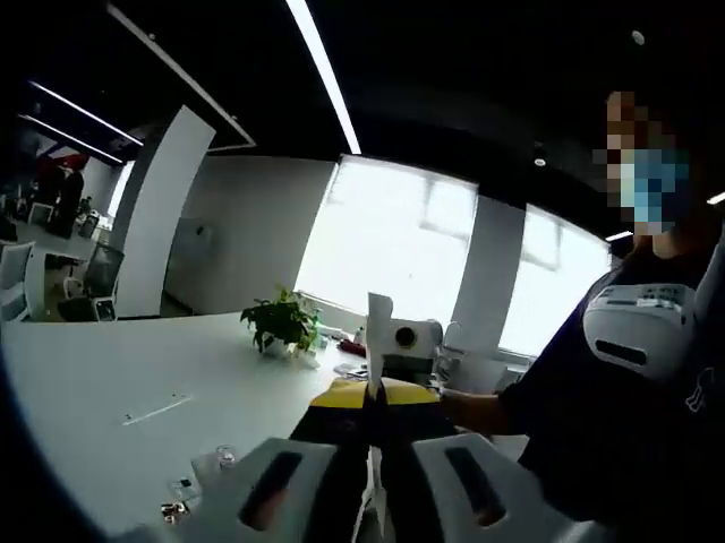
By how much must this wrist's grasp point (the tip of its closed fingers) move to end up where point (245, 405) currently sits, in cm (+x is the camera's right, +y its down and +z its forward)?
(-38.8, 38.2, 48.3)

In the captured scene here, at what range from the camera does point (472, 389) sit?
170.8 centimetres

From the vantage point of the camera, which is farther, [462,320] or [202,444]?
[462,320]

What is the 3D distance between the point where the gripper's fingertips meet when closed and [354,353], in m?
1.507

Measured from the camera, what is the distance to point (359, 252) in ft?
8.638

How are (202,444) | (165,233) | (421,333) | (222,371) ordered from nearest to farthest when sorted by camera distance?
1. (421,333)
2. (202,444)
3. (222,371)
4. (165,233)

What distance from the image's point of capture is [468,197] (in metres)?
2.502

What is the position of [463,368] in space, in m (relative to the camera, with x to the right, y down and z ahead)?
(0.851, 0.850, 1.850)

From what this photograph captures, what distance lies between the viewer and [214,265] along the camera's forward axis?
2.777 m

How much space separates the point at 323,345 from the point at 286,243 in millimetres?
1590

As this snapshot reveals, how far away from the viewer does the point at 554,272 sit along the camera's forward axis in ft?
7.357

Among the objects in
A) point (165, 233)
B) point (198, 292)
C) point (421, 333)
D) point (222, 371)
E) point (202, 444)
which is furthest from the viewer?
point (198, 292)

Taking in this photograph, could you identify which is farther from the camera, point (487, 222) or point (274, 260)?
point (274, 260)

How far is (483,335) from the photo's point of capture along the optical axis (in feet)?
7.523

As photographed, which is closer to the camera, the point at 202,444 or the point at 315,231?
the point at 202,444

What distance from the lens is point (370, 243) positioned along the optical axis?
262.4 cm

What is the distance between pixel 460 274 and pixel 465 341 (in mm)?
720

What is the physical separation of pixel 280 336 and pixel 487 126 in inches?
89.65

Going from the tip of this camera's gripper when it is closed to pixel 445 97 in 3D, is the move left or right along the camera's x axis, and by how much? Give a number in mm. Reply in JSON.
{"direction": "right", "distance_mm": 664}

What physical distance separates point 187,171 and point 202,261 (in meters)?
1.291

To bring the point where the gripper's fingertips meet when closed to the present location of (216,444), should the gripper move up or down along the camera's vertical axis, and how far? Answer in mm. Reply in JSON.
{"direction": "down", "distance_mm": 379}

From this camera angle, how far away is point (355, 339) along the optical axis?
5.488ft

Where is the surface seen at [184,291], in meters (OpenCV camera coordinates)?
(-2.740, 0.301, 2.812)

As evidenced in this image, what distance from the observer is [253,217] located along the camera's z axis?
2777 millimetres

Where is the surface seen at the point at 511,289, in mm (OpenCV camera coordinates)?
(1600, 197, 2293)

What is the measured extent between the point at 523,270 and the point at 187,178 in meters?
4.158

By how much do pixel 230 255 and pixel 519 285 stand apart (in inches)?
139.91
